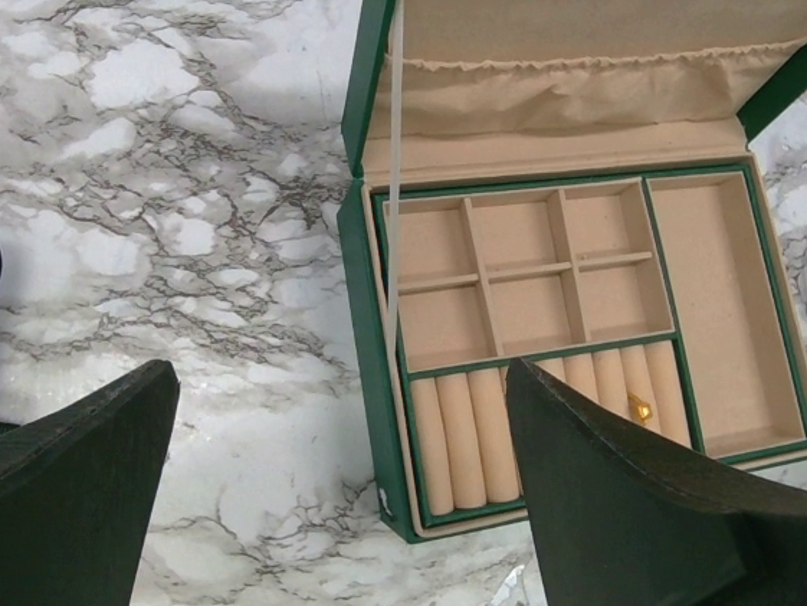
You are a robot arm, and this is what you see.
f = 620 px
If the hand keeps moving straight where it points, how far until the fingertips are level with the box lid at pixel (581, 36) in cm? Number only. Answer: 17.2
What is the forward (approach-axis) distance from the jaw tips to the green jewelry box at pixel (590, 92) in cm? Number only. Answer: 17.5
I need to center on the box lid at pixel (581, 36). Shift left or right? Answer: right
